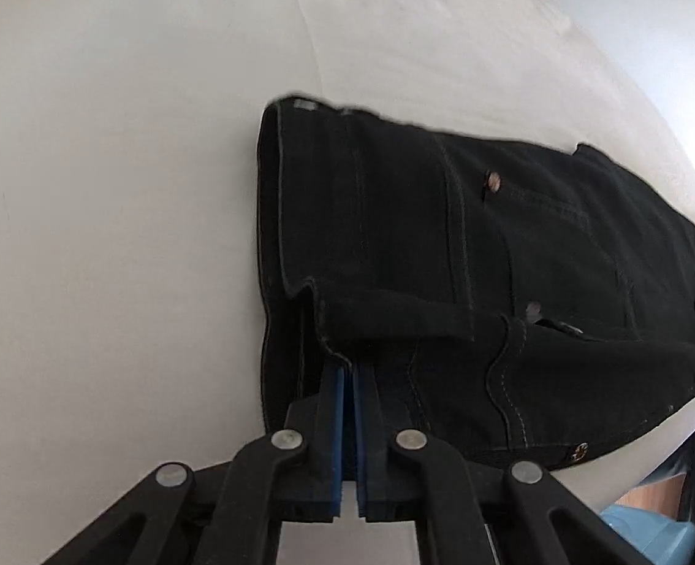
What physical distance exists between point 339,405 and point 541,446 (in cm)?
12.8

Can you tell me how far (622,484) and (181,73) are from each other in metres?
0.415

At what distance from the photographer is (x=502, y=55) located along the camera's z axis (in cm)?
36.6

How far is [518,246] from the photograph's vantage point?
0.202 m

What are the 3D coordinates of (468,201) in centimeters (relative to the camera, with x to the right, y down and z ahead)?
(6.7, -4.4, 19.5)

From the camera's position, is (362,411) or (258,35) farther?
(258,35)

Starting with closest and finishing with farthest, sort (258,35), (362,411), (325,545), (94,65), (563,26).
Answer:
1. (362,411)
2. (325,545)
3. (94,65)
4. (258,35)
5. (563,26)

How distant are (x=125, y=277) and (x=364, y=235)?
10.9 centimetres

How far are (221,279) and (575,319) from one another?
202mm

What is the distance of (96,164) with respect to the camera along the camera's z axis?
158 mm

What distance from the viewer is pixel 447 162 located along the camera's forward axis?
0.639 feet

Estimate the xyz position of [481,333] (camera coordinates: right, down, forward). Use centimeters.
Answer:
(5.8, 2.2, 15.5)

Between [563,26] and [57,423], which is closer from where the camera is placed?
[57,423]

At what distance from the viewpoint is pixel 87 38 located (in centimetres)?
18.9

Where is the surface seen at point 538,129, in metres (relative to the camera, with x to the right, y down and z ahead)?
(0.187, -0.146, 0.310)

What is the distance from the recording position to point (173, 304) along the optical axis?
0.147 m

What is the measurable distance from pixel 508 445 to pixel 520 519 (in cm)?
11.0

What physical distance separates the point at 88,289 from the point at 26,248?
4.4 centimetres

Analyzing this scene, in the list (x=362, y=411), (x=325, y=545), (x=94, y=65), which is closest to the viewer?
(x=362, y=411)

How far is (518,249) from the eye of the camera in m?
0.202

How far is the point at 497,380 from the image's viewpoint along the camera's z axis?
0.161 metres

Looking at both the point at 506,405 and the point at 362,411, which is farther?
the point at 506,405

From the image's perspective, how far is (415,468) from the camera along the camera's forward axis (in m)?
0.071
